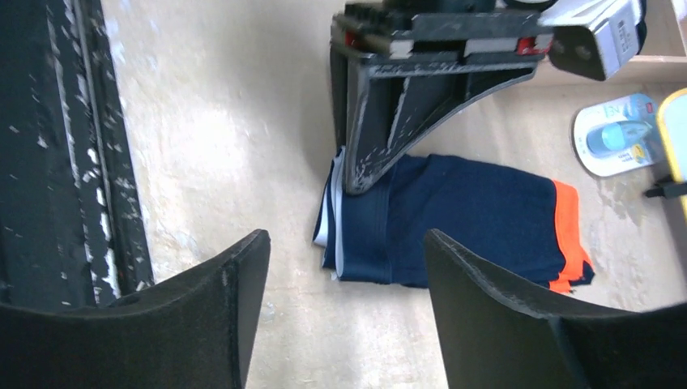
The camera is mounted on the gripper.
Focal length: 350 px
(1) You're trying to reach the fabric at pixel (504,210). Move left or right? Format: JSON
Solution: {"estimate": "right"}
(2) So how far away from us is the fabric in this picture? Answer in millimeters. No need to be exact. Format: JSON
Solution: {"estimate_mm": 262}
